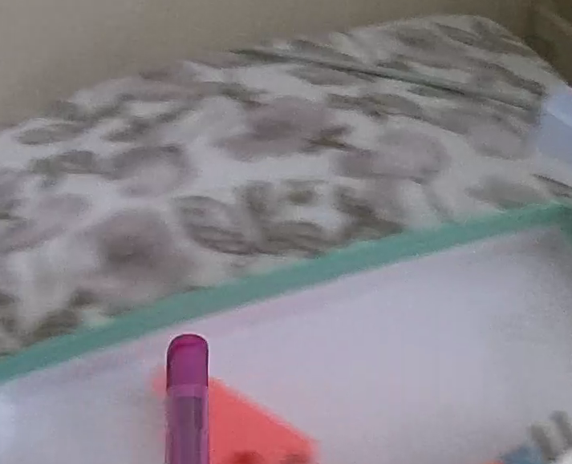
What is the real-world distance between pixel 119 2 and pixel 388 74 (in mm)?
224

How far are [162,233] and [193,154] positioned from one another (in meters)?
0.068

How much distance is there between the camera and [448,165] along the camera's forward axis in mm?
274

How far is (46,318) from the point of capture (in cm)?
22.7

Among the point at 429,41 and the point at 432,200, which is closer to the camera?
the point at 432,200

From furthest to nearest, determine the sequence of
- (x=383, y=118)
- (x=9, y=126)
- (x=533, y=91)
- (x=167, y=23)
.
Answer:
1. (x=167, y=23)
2. (x=9, y=126)
3. (x=533, y=91)
4. (x=383, y=118)

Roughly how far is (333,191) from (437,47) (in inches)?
7.90

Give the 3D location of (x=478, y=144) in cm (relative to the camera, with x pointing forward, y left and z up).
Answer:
(28.8, -11.9, 6.0)

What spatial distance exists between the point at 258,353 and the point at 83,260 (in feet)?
0.369

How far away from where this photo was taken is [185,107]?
13.22 inches

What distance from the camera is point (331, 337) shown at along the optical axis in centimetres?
20.4

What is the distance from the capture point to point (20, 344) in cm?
21.9

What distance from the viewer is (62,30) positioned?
1.239 ft

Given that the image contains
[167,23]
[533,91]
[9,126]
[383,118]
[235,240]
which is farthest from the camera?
[167,23]

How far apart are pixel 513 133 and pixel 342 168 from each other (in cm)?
12.4

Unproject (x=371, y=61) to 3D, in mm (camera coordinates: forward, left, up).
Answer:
(359, -68, 132)

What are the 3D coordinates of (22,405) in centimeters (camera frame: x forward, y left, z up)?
(19.4, 12.2, -7.6)

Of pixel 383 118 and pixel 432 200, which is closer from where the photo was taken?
pixel 432 200

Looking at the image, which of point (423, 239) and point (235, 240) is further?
point (235, 240)

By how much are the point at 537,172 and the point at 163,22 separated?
313mm

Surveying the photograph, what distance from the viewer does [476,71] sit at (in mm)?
347

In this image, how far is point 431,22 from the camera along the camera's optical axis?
0.404m

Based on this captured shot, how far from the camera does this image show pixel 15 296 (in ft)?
0.781
